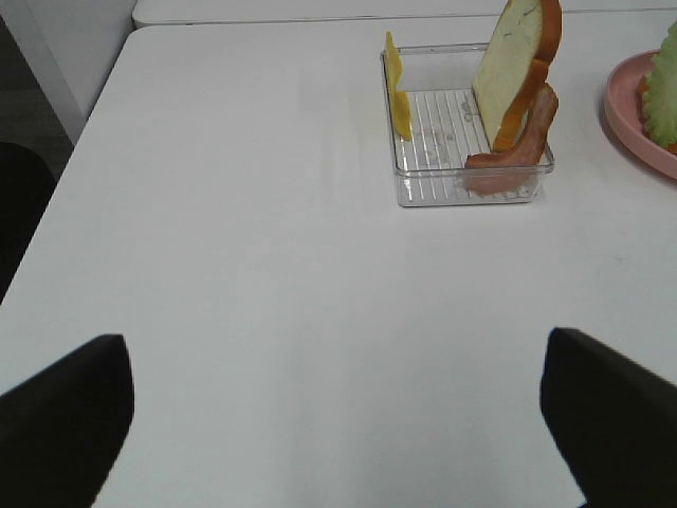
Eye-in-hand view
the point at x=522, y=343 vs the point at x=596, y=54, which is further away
The point at x=596, y=54 is further.
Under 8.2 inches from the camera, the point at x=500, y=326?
no
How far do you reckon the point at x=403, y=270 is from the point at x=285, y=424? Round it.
Estimated: 6 inches.
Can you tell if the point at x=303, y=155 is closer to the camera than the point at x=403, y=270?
no
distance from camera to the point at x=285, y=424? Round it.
Around 14 inches.
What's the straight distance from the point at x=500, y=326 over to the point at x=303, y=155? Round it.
About 10 inches.
